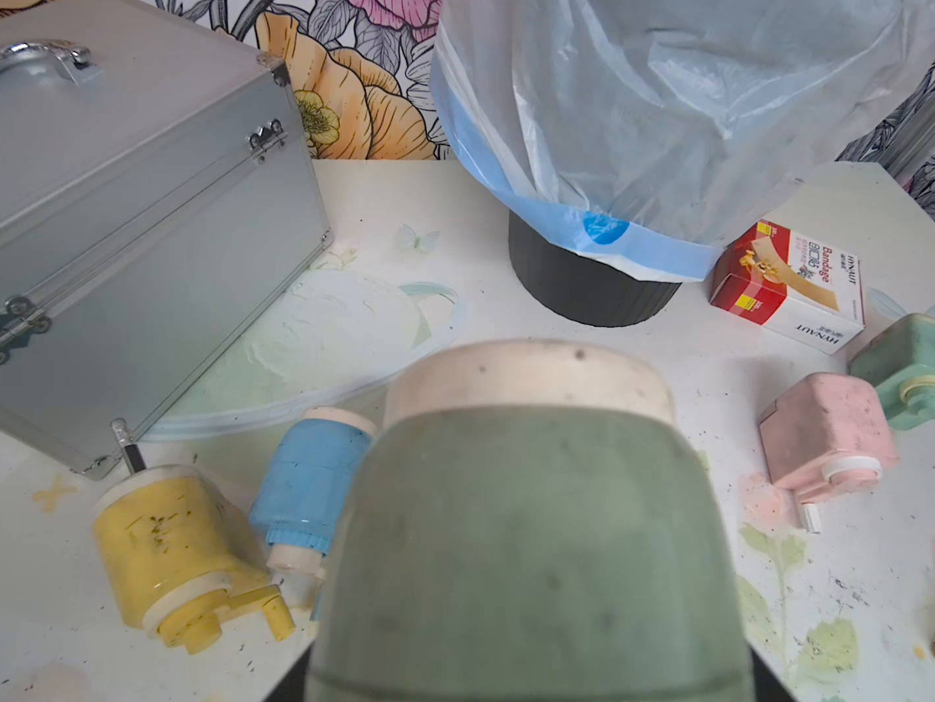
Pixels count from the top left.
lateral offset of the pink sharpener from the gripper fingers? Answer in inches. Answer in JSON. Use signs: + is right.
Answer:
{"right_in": 8.2}
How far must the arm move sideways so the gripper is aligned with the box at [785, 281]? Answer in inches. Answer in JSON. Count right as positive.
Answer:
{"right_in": 9.9}
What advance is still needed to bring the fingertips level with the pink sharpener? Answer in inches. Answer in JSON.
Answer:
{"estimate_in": 7.3}
